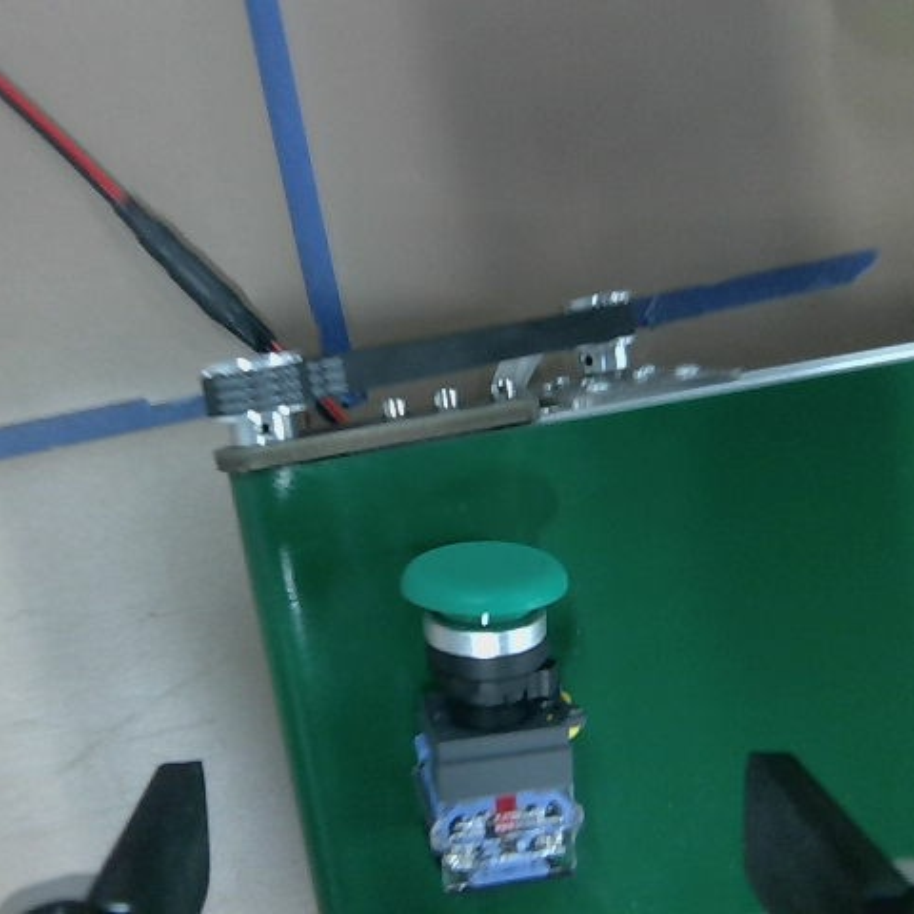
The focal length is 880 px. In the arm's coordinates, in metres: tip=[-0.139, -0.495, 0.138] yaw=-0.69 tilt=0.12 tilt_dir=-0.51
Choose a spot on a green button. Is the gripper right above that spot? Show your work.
Green button: at (484, 585)
Where the gripper would land: (423, 668)
Offset right in the image ≈ 0.014 m
Offset up in the image ≈ 0.023 m
Image right, in the arm's axes = (cos(yaw), sin(yaw)) = (cos(-0.69), sin(-0.69)) = (0.771, -0.637)
Image up, in the arm's axes = (-sin(yaw), cos(yaw)) = (0.637, 0.771)
Move = offset right · image right + offset up · image up = 0.014 · (0.771, -0.637) + 0.023 · (0.637, 0.771) = (0.025, 0.009) m
Target = tip + move = (-0.139, -0.495) + (0.025, 0.009) = (-0.114, -0.486) m
Distance to move = √(0.025² + 0.009²) = 0.027 m
Lined up (within 0.02 m)? 0.027 ≥ 0.02, so no
